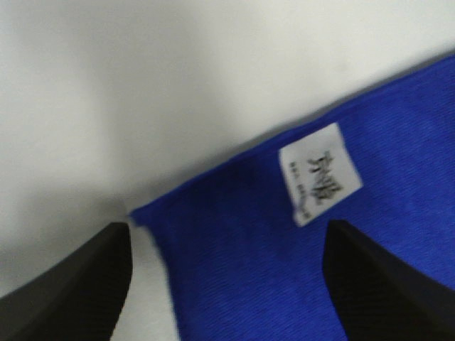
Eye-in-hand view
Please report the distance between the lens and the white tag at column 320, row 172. 14.0 cm
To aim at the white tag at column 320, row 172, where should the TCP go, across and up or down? 3.8 cm to the right / 1.6 cm up
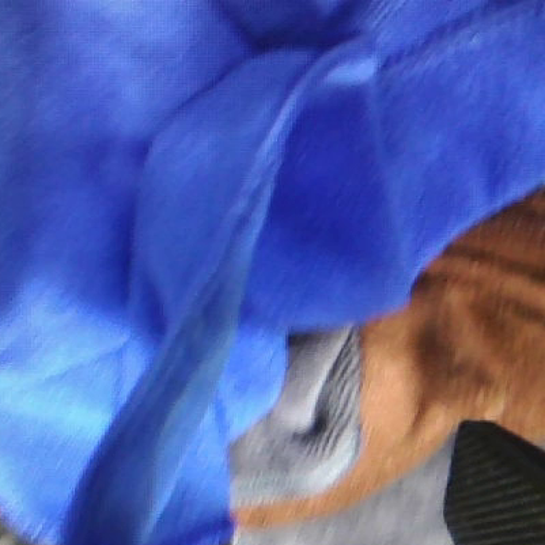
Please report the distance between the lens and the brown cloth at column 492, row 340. 15.9 cm
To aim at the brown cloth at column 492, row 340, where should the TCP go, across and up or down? 7.3 cm to the right / 0.6 cm up
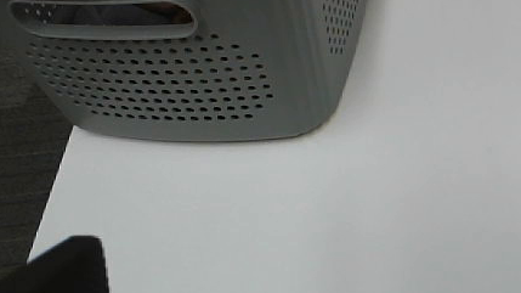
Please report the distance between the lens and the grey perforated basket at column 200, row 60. 39.3 cm
